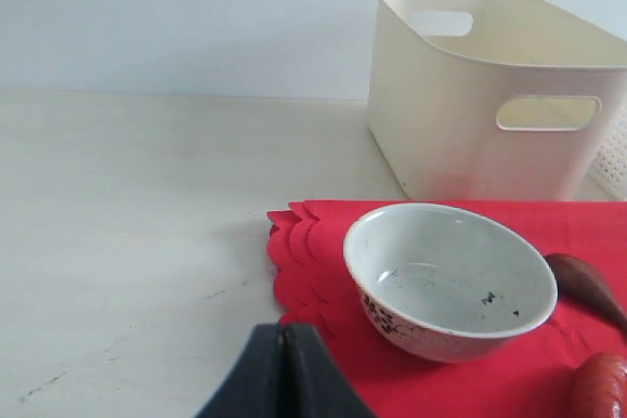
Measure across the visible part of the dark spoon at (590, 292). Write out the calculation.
True span ≈ 2.9 cm
Opposite edges: (581, 309), (601, 275)
Span in the image = √((601 − 581)² + (309 − 275)²) = 39 px
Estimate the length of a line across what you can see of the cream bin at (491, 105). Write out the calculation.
True span ≈ 22.5 cm
Opposite edges: (369, 89), (620, 103)
Span in the image = √((620 − 369)² + (103 − 89)²) = 251 px
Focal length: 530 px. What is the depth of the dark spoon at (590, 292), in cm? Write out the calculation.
Distance from the camera = focal length × true span ÷ span in the image = 530 × 2.9 ÷ 39 = 39.4 cm
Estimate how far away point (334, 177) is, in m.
0.519
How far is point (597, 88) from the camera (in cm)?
38.6
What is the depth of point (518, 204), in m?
0.452
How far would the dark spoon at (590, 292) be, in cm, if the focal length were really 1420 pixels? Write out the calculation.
Distance from the camera = focal length × true span ÷ span in the image = 1420 × 2.9 ÷ 39 = 105.6 cm
